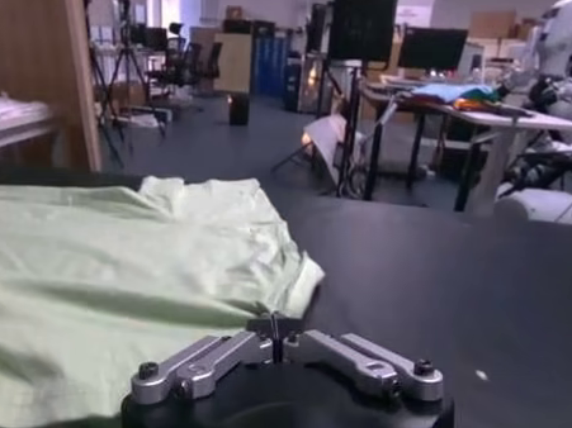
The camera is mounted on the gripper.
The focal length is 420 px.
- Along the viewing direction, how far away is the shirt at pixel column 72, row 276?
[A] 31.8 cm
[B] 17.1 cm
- [A] 31.8 cm
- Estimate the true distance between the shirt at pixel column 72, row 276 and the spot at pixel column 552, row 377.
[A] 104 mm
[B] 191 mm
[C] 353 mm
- [C] 353 mm
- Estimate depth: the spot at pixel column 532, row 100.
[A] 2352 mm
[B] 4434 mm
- [A] 2352 mm
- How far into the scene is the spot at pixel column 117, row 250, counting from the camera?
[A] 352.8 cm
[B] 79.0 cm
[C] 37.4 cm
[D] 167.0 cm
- [C] 37.4 cm
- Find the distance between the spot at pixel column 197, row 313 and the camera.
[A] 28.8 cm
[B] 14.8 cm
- [A] 28.8 cm
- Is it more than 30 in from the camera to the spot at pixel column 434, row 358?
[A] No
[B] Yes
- [A] No
